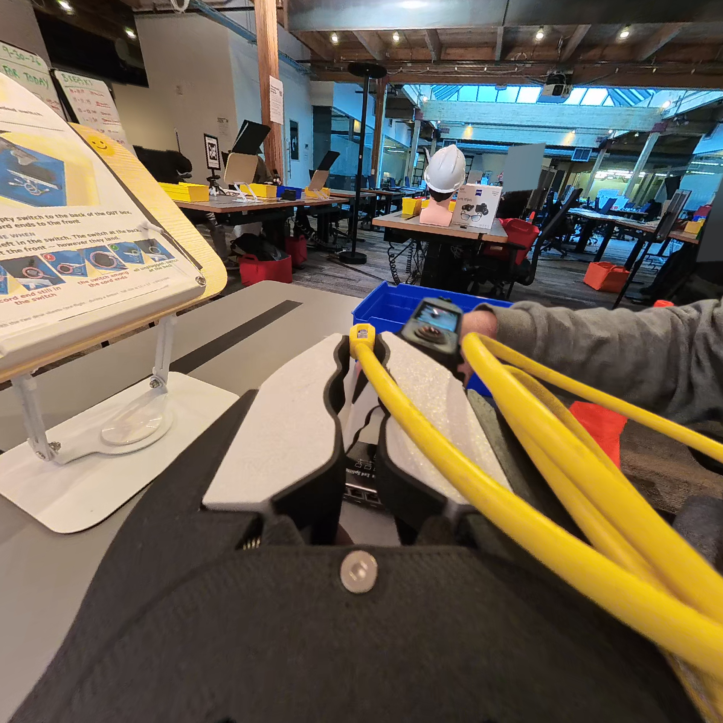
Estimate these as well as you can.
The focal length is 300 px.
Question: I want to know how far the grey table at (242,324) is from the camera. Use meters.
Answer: ~0.659 meters.

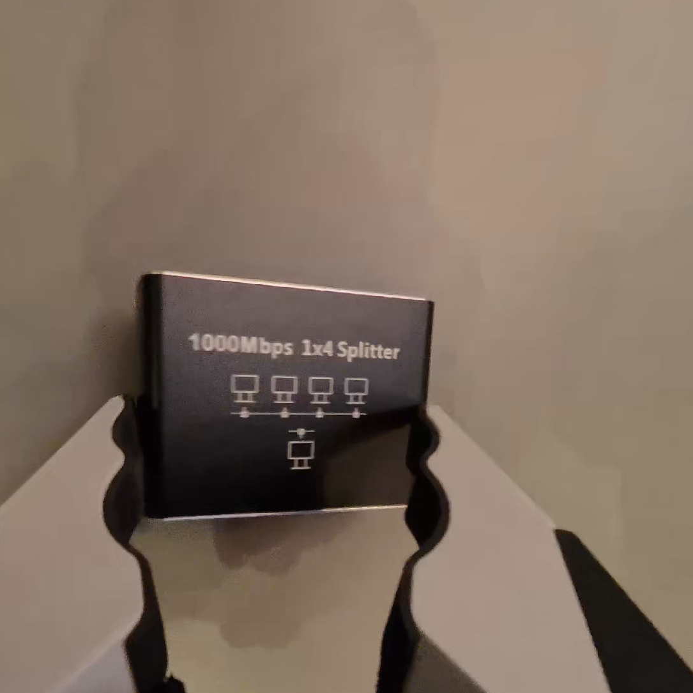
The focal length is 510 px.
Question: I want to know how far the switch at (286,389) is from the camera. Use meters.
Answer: ~0.132 meters.

